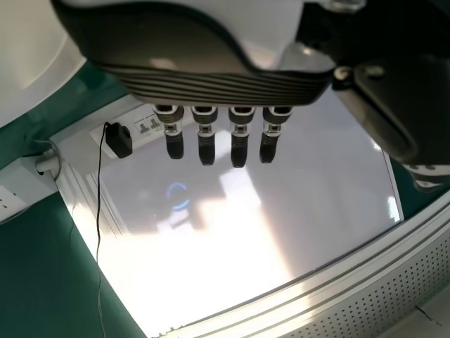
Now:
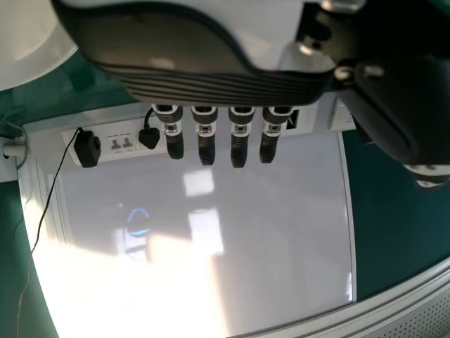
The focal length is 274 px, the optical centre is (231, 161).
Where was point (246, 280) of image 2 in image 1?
[297, 222]
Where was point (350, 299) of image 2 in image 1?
[397, 220]
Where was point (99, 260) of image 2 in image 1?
[157, 240]
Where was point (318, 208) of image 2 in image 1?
[348, 139]
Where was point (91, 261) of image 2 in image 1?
[149, 243]
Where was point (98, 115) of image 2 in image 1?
[120, 106]
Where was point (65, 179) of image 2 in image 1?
[103, 175]
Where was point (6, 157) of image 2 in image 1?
[41, 173]
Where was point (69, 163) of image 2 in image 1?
[104, 159]
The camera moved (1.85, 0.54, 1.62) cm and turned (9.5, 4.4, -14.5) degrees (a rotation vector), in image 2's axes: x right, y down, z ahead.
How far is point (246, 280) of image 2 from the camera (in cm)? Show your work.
Match in image 1: (297, 222)
Lens distortion: too large to triangulate
Depth by eye: about 53.8 cm
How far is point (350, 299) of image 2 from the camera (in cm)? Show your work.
Match in image 1: (397, 220)
Lens distortion: too large to triangulate
Depth by eye: about 58.8 cm
